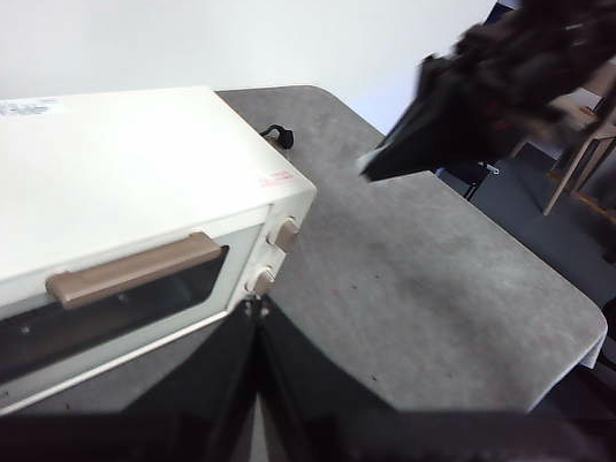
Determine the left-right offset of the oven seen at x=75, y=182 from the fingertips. The side-to-side move that centers the gripper on the oven seen at x=75, y=182 is 0.143 m to the left.
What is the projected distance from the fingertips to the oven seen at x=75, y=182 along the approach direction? Only counting the approach direction, the oven seen at x=75, y=182 is forward of the fingertip plane by 0.287 m.
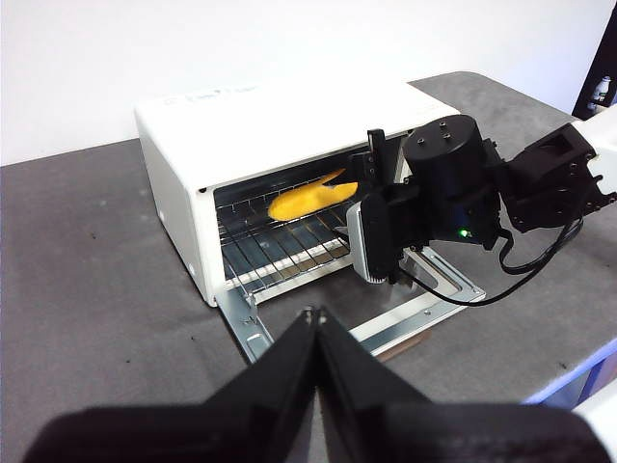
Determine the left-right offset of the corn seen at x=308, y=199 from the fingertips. The side-to-side move that centers the gripper on the corn seen at x=308, y=199 is 0.009 m to the left.
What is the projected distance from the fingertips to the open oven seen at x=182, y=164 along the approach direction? Only counting the approach direction, the open oven seen at x=182, y=164 is forward of the fingertip plane by 0.326 m.
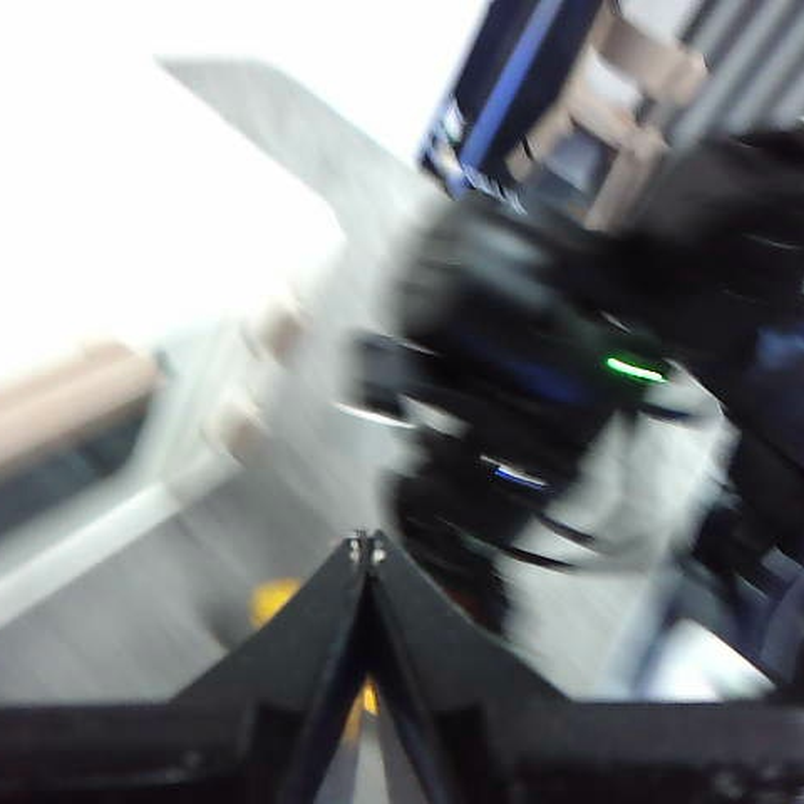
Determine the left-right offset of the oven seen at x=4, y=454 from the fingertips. The side-to-side move that centers the gripper on the oven seen at x=4, y=454 is 0.108 m to the left.
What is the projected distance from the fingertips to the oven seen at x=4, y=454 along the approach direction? Only counting the approach direction, the oven seen at x=4, y=454 is forward of the fingertip plane by 0.102 m.
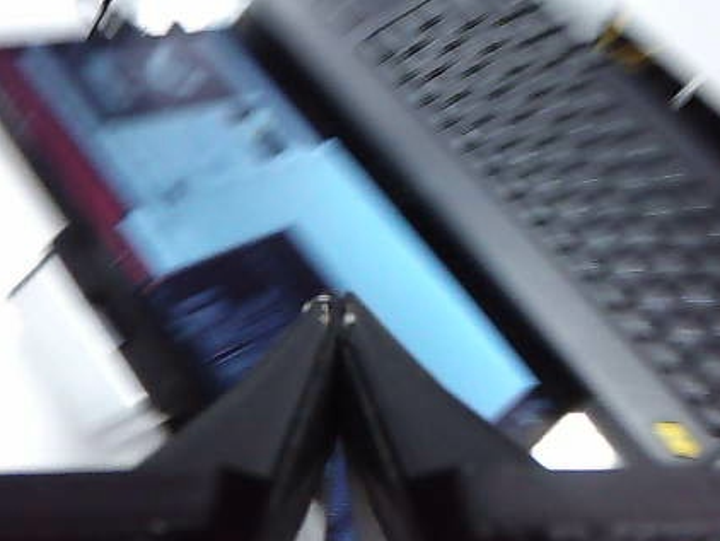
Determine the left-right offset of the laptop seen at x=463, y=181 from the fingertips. The side-to-side move that centers the gripper on the laptop seen at x=463, y=181 is 0.062 m to the right.
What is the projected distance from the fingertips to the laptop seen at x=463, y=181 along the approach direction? Only counting the approach direction, the laptop seen at x=463, y=181 is forward of the fingertip plane by 0.255 m.
